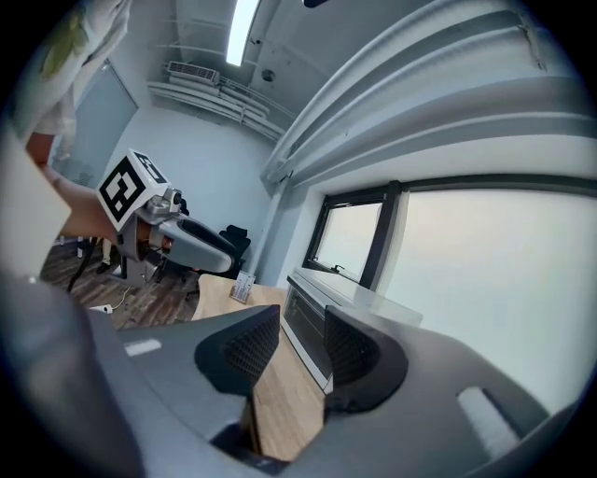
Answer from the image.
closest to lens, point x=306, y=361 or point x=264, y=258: point x=306, y=361
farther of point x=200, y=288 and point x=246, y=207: point x=246, y=207
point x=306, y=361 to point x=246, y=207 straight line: 2.4 m
